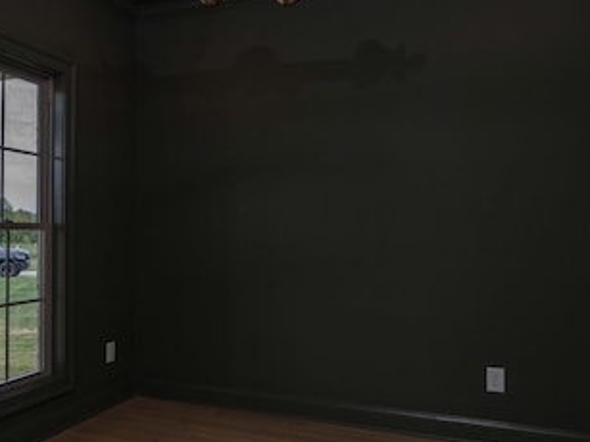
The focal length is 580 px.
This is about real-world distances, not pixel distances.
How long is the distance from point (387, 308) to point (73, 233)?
1.94m

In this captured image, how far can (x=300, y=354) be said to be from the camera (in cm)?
369

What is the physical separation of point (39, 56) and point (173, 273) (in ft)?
5.42

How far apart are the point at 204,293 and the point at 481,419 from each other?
183 centimetres

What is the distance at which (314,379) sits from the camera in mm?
3661

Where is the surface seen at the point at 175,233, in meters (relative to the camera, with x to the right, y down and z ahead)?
(-0.84, 0.09, 3.95)

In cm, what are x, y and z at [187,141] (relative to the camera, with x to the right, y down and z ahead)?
(-76, -55, 394)

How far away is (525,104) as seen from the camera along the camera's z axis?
3.34 m

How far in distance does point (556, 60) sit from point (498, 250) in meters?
1.05

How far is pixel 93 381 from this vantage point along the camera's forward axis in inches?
140

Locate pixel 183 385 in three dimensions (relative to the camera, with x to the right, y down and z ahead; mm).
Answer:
(-781, 1137, 3909)

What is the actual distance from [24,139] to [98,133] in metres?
0.57

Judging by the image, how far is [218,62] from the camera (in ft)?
12.7

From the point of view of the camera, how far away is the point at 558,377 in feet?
10.7

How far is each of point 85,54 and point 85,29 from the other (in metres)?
0.15

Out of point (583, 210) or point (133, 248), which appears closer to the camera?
point (583, 210)

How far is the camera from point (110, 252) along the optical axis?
3782 millimetres

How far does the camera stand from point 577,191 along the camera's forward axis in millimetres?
3254

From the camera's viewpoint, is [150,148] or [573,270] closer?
[573,270]

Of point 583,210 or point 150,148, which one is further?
point 150,148

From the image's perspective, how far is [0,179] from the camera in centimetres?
299
